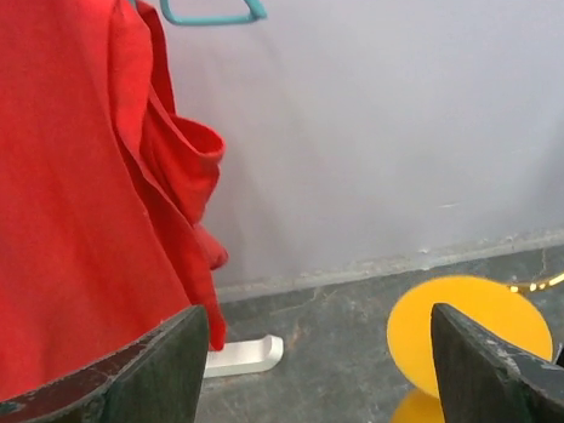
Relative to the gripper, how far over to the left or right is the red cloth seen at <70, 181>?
To be in line with the red cloth seen at <70, 181>, the fingertips should slide 0.163 meters left.
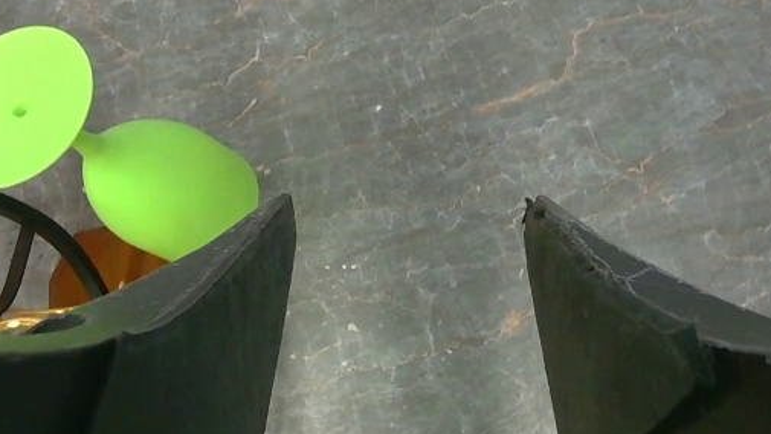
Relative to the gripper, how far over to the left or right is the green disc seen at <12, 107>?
To be in line with the green disc seen at <12, 107>, the fingertips should slide 0.171 meters left.
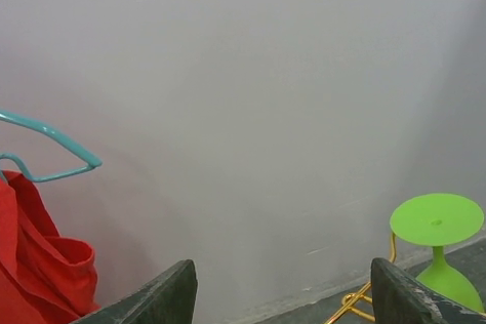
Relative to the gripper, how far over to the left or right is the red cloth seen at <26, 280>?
To be in line with the red cloth seen at <26, 280>, the fingertips should slide 0.222 meters left.
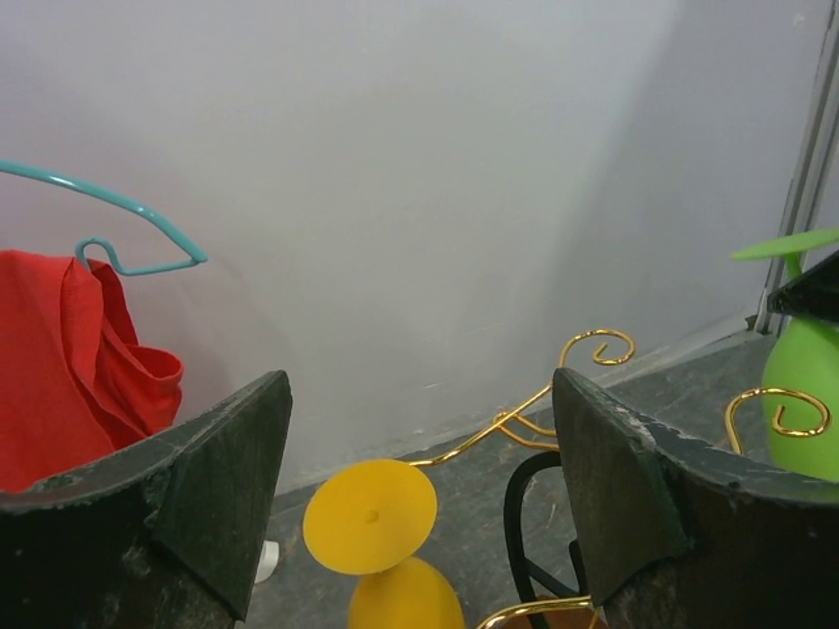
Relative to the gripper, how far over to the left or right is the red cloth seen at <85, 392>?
To be in line with the red cloth seen at <85, 392>, the fingertips should slide 0.233 meters left.
